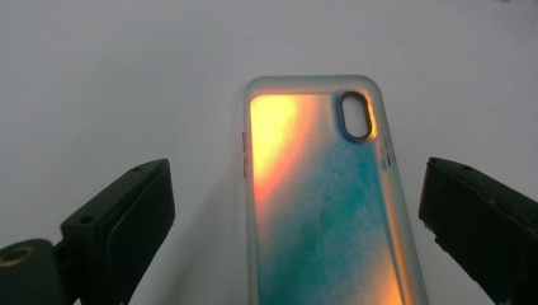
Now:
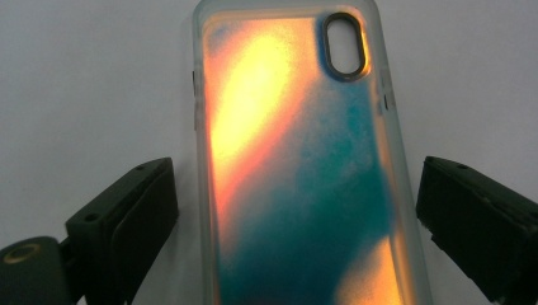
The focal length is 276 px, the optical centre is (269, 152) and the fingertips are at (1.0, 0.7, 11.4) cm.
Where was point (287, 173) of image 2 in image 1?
[313, 213]
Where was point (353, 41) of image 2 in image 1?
[362, 112]
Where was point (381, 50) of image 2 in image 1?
[383, 120]
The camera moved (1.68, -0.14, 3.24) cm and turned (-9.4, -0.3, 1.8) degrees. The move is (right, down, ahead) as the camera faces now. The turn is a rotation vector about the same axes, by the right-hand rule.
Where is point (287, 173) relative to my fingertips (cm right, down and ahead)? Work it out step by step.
In image 1: (313, 213)
Lens distortion: small
With the camera's turn undone = (313, 213) rotated by (9.4, 0.3, -1.8) degrees = (315, 165)
Shift in x = 315 - 287 = 28 px
Pixels from centre = 315 - 269 = 46 px
Depth = (focal length · move right - pixels from centre · move ahead) / shift = (276 · 1.68 - 46 · 3.24) / 28 = (463.68 - 149.04) / 28 = 314.64 / 28 = 11.2 cm
Right of the camera = (x - centre x) · depth / focal length = (287 - 269) · 11.2 / 276 = 0.7 cm
Down from the camera = (y - centre y) · depth / focal length = (173 - 152) · 11.2 / 276 = 0.9 cm
From the fingertips = (right, down, depth) - fingertips = (0.7, 0.9, 11.2) - (1.0, 0.7, 11.4) = (-0.3, 0.2, -0.2) cm
Between the fingers? yes
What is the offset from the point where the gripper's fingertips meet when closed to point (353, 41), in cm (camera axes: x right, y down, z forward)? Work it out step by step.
In image 1: (362, 112)
Lens distortion: small
With the camera's turn undone = (362, 112) rotated by (9.4, 0.3, -1.8) degrees = (365, 61)
Shift in y = 61 - 41 = 20 px
Pixels from centre = 61 - 152 = -91 px
Depth = (focal length · move down - pixels from centre · move ahead) / shift = (276 · (-0.14) - (-91) · 3.24) / 20 = (-38.64 - (-294.84)) / 20 = 256.2 / 20 = 12.8 cm
Right of the camera = (x - centre x) · depth / focal length = (353 - 269) · 12.8 / 276 = 3.9 cm
Down from the camera = (y - centre y) · depth / focal length = (41 - 152) · 12.8 / 276 = -5.1 cm
From the fingertips = (right, down, depth) - fingertips = (3.9, -5.1, 12.8) - (1.0, 0.7, 11.4) = (2.9, -5.8, 1.4) cm
Between the fingers? no
